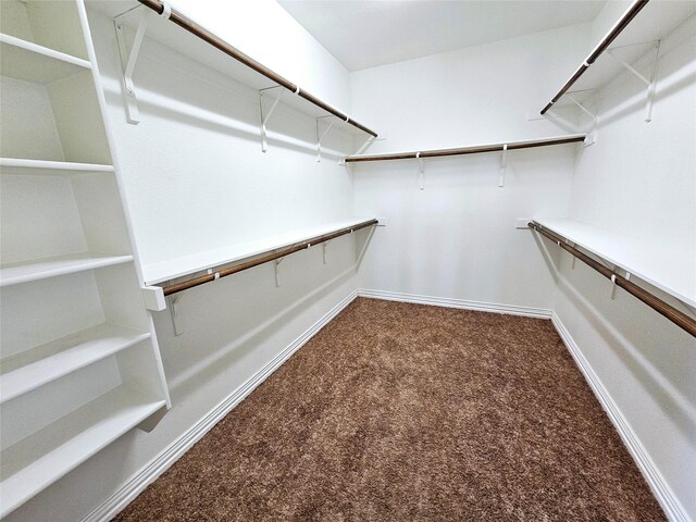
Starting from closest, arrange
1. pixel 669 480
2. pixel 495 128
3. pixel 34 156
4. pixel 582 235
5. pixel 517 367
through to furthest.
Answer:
pixel 34 156, pixel 669 480, pixel 582 235, pixel 517 367, pixel 495 128

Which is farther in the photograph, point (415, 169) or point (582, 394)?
point (415, 169)

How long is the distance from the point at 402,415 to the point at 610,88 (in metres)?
2.50

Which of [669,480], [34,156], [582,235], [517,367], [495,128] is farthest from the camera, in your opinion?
[495,128]

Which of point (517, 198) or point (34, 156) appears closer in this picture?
point (34, 156)

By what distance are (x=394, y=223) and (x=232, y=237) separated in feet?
6.50

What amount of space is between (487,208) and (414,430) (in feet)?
7.06

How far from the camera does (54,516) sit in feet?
3.34

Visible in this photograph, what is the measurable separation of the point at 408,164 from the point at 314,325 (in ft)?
6.17

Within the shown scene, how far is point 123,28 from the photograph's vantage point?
112 centimetres

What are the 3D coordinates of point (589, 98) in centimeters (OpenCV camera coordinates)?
(185, -125, 223)

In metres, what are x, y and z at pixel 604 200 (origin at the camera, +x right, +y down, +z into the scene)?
(1.70, -0.40, 1.93)

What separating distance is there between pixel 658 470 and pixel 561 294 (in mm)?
1615

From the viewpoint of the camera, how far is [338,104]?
9.25ft

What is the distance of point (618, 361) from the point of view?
62.0 inches

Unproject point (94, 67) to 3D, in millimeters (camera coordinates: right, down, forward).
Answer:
(-748, -569, 857)

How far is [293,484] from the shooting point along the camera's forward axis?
130cm

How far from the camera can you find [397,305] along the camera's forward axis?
327cm

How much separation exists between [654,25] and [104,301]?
2.58 m

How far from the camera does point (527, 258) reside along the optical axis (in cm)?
280

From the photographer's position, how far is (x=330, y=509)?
119 cm

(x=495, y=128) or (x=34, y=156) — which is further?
(x=495, y=128)

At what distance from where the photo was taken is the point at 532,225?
2.61m
